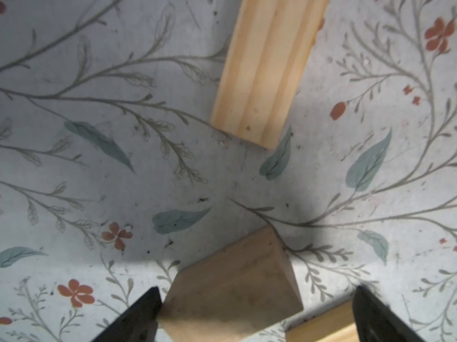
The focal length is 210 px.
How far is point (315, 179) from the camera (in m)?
0.10
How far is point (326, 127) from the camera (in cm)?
9.8
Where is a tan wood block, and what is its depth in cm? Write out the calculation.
Position in the image: (277, 25)
Edge pixels: (229, 49), (301, 75)
Size in the image = √((301 − 229)² + (75 − 49)²) = 77 px
Actual size ≈ 2.8 cm
Depth = focal length × actual size ÷ size in the image = 210 × 2.8 ÷ 77 = 7.6 cm
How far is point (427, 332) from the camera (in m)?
0.14
